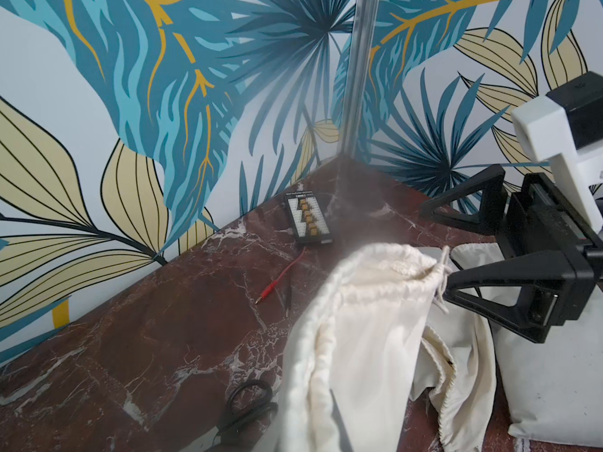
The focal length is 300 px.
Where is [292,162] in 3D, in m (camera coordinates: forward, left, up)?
(0.708, 0.018, 0.137)

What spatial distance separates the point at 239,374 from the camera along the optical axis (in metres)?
0.395

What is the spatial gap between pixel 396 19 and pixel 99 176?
0.616 meters

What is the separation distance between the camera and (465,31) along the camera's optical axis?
563mm

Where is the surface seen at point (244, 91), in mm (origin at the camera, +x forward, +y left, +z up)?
(517, 95, 210)

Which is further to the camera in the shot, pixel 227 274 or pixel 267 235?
pixel 267 235

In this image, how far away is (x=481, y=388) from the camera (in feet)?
1.175

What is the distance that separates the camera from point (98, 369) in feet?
1.282

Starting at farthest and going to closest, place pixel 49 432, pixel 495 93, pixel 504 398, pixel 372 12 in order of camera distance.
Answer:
pixel 372 12 → pixel 495 93 → pixel 504 398 → pixel 49 432

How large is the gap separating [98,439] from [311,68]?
0.645m

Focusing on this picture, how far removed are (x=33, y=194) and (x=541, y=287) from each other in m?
0.484

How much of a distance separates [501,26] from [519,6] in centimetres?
3.3

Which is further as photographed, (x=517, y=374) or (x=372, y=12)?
(x=372, y=12)

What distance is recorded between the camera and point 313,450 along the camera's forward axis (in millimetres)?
68

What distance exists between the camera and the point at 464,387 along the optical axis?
352 millimetres

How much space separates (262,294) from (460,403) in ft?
0.972

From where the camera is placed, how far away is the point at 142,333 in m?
0.429

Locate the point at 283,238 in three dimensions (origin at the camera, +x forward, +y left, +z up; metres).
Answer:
(0.576, 0.032, -0.023)

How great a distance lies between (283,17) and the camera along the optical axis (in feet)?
1.703

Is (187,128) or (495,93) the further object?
(495,93)

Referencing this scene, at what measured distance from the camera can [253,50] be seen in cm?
49.9

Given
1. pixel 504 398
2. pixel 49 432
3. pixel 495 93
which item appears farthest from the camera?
pixel 495 93

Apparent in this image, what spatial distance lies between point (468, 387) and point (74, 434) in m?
0.452
